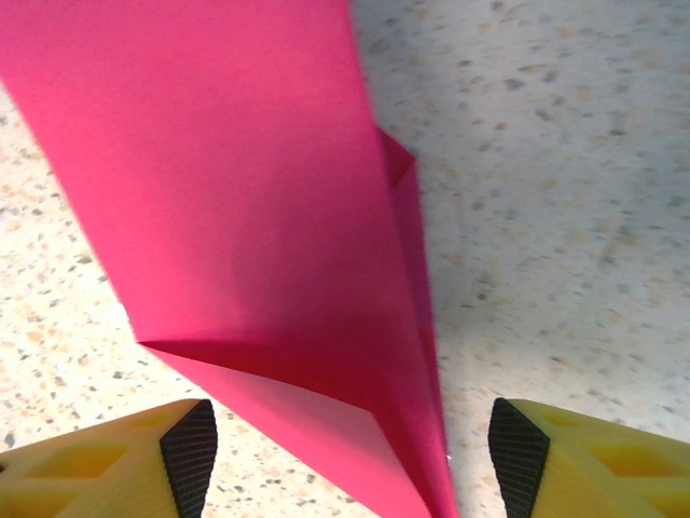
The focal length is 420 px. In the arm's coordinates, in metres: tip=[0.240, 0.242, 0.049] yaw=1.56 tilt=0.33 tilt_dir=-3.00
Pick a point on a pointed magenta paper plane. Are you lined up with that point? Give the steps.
Pointed magenta paper plane: at (245, 204)
Where the gripper would land: (356, 380)
Error right in the image ≈ -0.029 m
Error up in the image ≈ 0.048 m
Image right, in the arm's axes = (cos(yaw), sin(yaw)) = (cos(1.56), sin(1.56)) = (0.011, 1.000)
Image up, in the arm's axes = (-sin(yaw), cos(yaw)) = (-1.000, 0.011)
Move = error right × image right + error up × image up = -0.029 × (0.011, 1.000) + 0.048 × (-1.000, 0.011) = (-0.048, -0.028) m
New position = tip + move = (0.240, 0.242) + (-0.048, -0.028) = (0.192, 0.214) m
Length of the move = √((-0.048)² + (-0.028)²) = 0.056 m
Lined up (within 0.02 m)? 0.056 ≥ 0.02, so no
